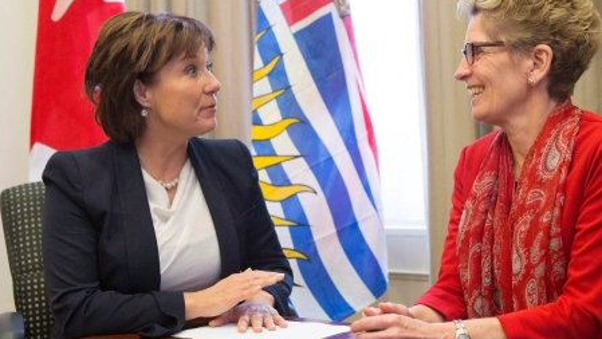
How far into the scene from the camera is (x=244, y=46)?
3.59 meters

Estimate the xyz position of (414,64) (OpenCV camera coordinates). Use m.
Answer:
(0.45, -0.41, 3.38)

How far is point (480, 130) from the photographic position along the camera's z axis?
2.93 meters

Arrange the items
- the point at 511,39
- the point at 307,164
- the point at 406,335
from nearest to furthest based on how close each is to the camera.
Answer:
1. the point at 406,335
2. the point at 511,39
3. the point at 307,164

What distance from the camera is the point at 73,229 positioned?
2.08 metres

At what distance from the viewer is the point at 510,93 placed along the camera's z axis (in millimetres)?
1838

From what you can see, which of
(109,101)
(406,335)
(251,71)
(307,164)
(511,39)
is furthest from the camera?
(251,71)

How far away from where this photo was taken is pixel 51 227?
6.82ft

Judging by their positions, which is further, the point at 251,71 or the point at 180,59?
the point at 251,71

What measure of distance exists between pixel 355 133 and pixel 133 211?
3.55ft

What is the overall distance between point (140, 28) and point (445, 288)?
1.03 m

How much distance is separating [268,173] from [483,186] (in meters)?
1.24

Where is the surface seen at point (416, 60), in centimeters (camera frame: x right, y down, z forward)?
(45, -43, 337)

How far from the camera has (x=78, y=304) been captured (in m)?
1.98

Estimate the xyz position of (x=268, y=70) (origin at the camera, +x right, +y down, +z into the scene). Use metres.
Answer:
(-0.11, -0.35, 3.03)

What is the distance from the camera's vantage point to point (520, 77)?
1.84 meters

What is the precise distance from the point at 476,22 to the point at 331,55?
3.75ft

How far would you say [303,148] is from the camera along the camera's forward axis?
9.77 ft

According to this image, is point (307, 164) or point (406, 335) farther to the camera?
point (307, 164)

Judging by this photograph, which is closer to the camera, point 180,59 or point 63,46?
point 180,59

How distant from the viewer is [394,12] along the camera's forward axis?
342cm

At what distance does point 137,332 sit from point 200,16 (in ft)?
7.13

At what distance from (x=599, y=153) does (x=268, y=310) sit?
794 millimetres
